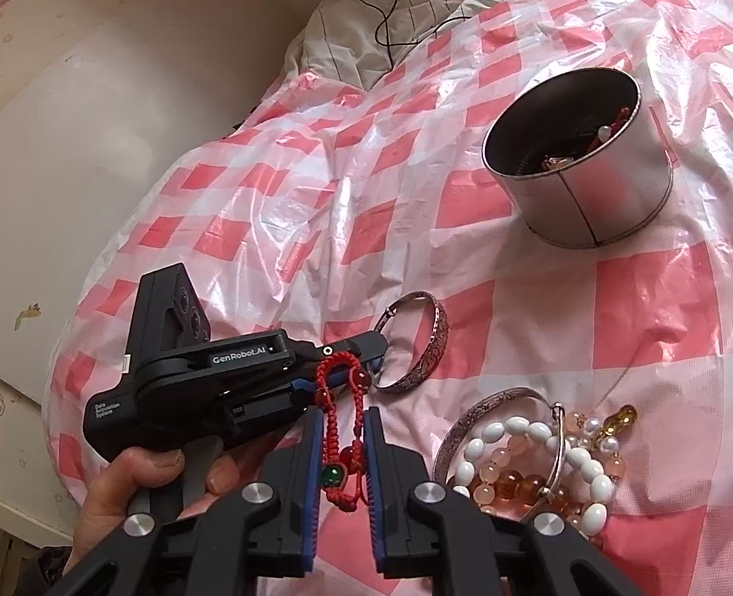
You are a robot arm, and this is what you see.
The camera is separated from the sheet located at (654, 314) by 12.1 centimetres.
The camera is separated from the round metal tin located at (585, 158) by 13.4 centimetres.
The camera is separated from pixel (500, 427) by 14.1 centimetres.
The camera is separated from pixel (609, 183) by 13.8 centimetres.
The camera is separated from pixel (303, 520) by 7.0 centimetres.
